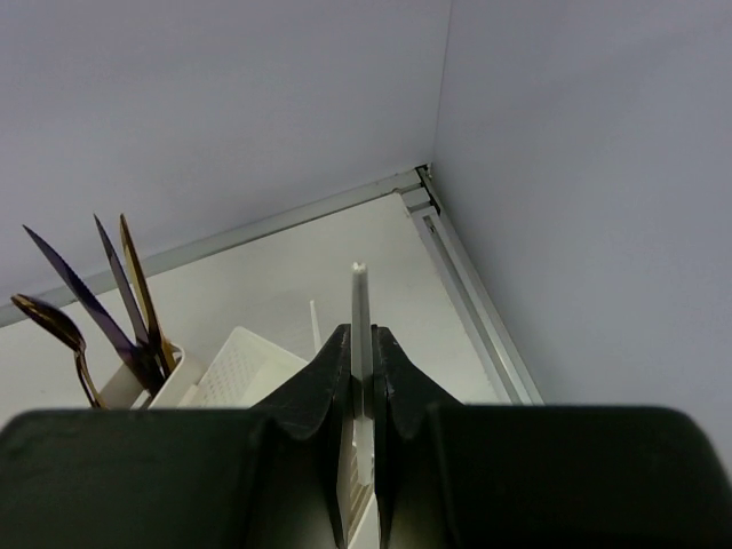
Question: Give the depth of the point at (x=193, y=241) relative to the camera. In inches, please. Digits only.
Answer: 21.4

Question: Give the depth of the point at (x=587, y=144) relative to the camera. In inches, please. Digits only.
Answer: 11.2

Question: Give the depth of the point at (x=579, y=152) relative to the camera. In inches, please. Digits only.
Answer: 11.6

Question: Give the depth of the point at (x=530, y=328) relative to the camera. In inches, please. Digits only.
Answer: 17.6

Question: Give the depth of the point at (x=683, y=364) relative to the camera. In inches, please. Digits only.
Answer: 10.5

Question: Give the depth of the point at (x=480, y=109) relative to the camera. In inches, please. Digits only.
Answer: 15.8

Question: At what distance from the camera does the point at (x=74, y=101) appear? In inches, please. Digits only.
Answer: 13.6

